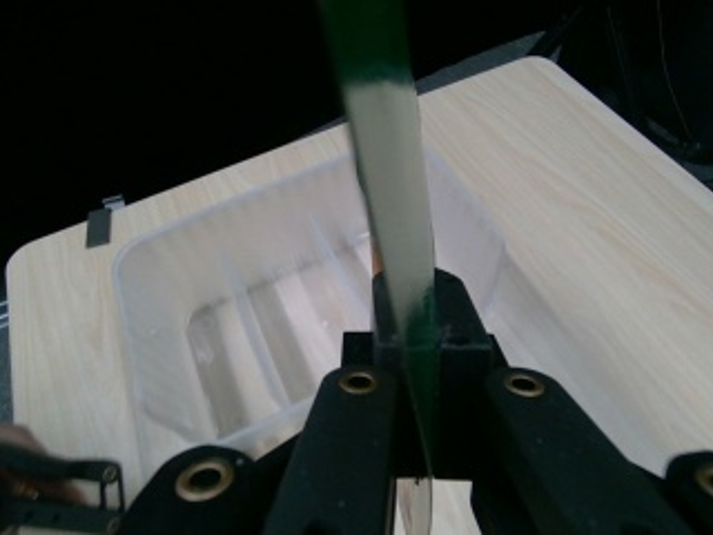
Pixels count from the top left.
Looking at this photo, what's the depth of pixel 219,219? Approx. 13.7 inches.
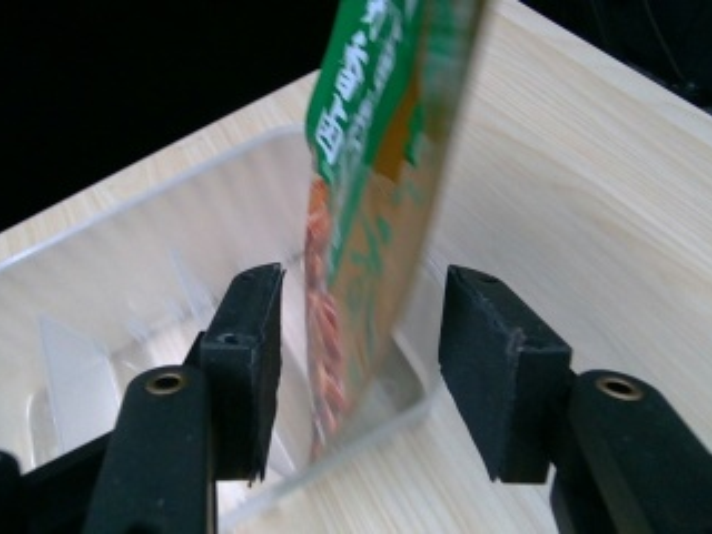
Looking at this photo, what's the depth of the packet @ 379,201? Approx. 4.9 inches.
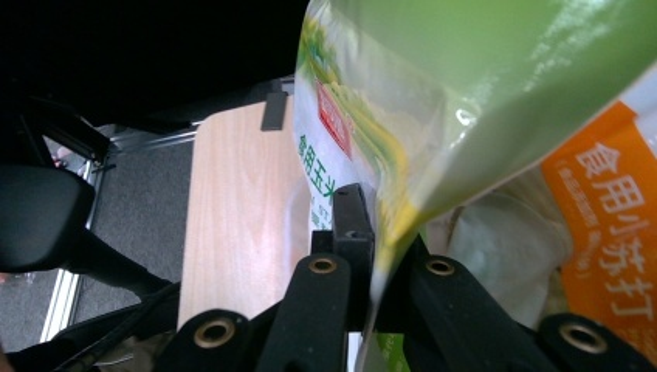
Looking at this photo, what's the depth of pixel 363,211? Approx. 3.5 inches.
